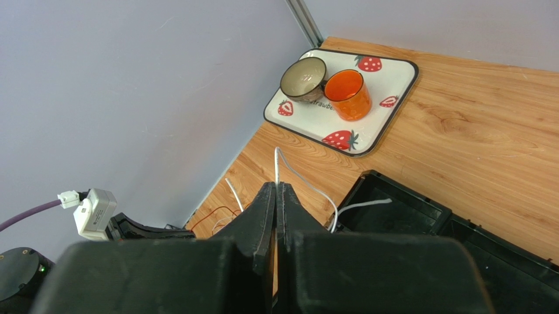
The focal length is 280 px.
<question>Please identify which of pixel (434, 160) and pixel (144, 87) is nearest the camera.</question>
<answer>Pixel (434, 160).</answer>
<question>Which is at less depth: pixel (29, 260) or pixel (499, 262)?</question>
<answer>Pixel (29, 260).</answer>
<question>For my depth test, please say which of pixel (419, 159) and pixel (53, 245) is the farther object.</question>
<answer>Pixel (53, 245).</answer>
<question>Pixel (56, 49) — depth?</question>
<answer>52 centimeters.</answer>
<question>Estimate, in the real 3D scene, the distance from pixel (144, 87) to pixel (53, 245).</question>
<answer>44 centimeters.</answer>
